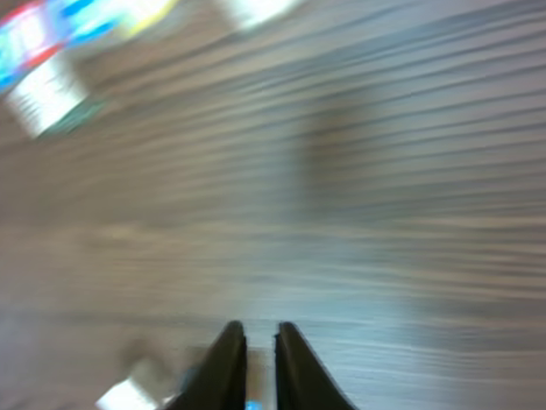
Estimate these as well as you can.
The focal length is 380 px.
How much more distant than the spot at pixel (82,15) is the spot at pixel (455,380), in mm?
53 millimetres

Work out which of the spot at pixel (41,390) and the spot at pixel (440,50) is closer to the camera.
the spot at pixel (440,50)

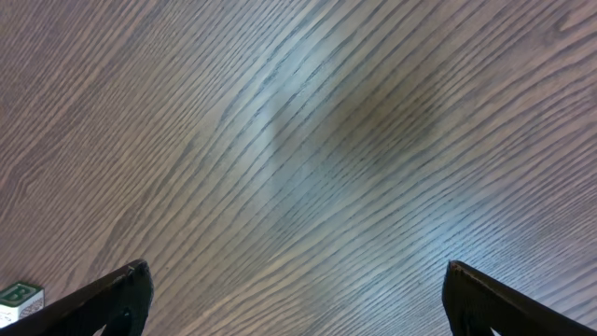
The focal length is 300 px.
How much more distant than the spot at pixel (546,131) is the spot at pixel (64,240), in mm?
81 millimetres

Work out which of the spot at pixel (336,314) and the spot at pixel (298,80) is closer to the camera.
the spot at pixel (298,80)

